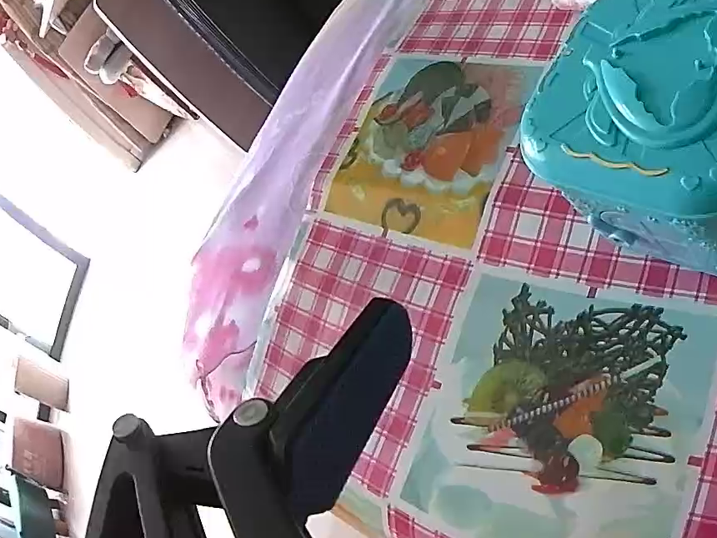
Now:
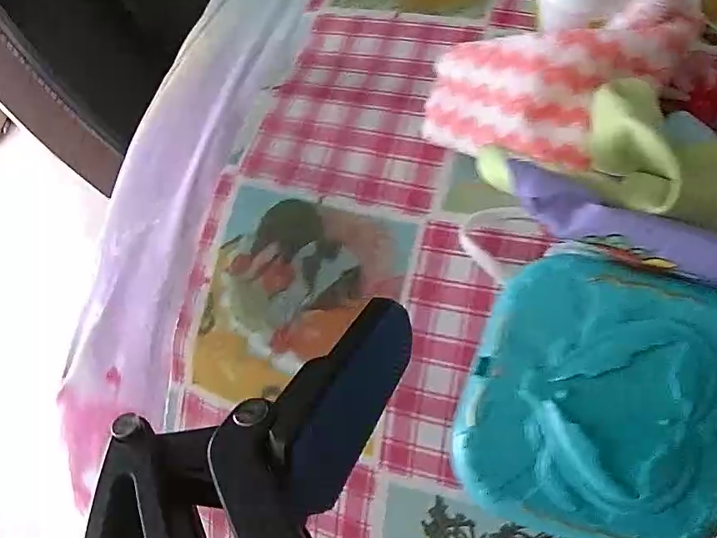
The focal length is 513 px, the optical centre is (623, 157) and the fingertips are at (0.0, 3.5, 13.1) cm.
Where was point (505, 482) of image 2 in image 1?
[555, 130]
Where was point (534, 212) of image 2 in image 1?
out of view
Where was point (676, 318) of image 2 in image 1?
[715, 2]
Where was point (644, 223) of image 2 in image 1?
out of view
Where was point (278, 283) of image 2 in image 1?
[418, 119]
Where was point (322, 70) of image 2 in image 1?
out of view
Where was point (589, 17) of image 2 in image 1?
out of view
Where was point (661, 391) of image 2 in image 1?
[696, 45]
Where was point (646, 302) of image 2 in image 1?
out of view
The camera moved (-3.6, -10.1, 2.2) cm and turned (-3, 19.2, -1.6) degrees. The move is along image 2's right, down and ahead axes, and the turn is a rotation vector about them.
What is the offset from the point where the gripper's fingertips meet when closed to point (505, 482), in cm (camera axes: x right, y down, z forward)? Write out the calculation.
In image 1: (555, 130)
Lens distortion: too large to triangulate
Estimated depth ≈ 11.1 cm
Right of the camera ≈ -3.1 cm
Down from the camera ≈ 8.4 cm
Offset = (right, down, depth) − fingertips = (-3.1, 8.4, 11.1) − (0.0, 3.5, 13.1) = (-3.1, 4.9, -2.0) cm
Between the fingers? no
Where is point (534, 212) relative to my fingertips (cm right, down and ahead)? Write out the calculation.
In image 1: out of view, so can't triangulate
Estimated depth ≈ 13.9 cm
Right of the camera = (x − centre x) × depth ÷ focal length = (534 − 623) × 13.9 ÷ 513 = -2.4 cm
Down from the camera = (y − centre y) × depth ÷ focal length = (212 − 157) × 13.9 ÷ 513 = 1.5 cm
Offset = (right, down, depth) − fingertips = (-2.4, 1.5, 13.9) − (0.0, 3.5, 13.1) = (-2.4, -2.0, 0.8) cm
Between the fingers? maybe
